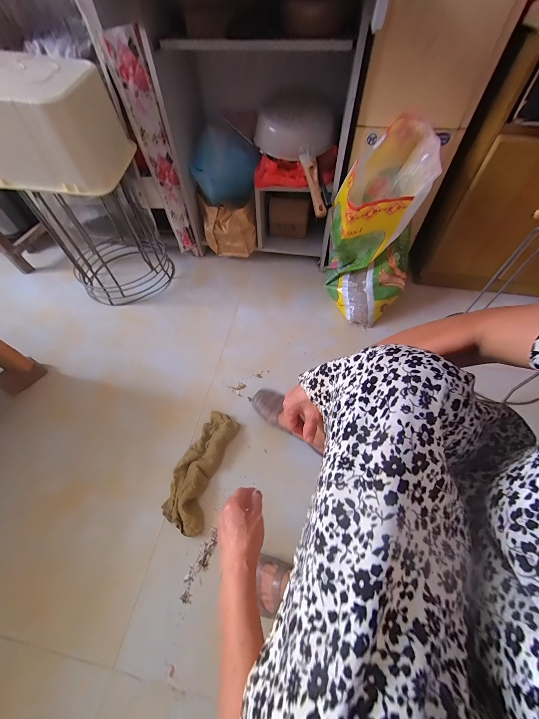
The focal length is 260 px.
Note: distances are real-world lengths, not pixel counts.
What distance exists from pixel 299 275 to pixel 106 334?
75.3cm

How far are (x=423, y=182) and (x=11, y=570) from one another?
134.0cm

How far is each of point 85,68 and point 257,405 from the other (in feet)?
2.93

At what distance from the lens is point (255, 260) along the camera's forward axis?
106.3 centimetres

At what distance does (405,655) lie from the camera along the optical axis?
0.15 meters

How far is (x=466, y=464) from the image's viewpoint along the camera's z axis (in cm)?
29.1

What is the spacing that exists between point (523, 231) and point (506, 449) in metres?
0.79

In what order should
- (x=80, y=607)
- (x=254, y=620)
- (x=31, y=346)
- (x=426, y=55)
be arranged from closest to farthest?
(x=254, y=620) → (x=80, y=607) → (x=426, y=55) → (x=31, y=346)

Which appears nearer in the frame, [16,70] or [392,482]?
[392,482]

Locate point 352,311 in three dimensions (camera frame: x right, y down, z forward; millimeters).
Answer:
(278, -160, 860)

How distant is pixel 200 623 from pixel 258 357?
2.033 feet

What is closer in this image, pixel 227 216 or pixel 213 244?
pixel 227 216

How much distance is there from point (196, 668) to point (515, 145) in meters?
1.22

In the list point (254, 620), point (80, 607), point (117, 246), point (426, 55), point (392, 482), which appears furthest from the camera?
point (117, 246)

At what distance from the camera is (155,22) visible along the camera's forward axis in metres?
0.65

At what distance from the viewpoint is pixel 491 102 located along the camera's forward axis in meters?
0.64

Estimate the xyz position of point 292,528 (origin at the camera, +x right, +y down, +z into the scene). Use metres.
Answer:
(0.051, 0.380, 0.580)

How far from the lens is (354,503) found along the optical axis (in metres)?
0.20

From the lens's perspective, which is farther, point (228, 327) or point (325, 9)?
point (228, 327)

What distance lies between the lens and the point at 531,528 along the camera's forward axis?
0.19 m

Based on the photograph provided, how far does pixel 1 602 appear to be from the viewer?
21.29 inches

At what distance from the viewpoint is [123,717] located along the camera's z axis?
42.3cm

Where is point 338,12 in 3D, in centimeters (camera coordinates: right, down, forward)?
(14.5, -72.4, 54.0)
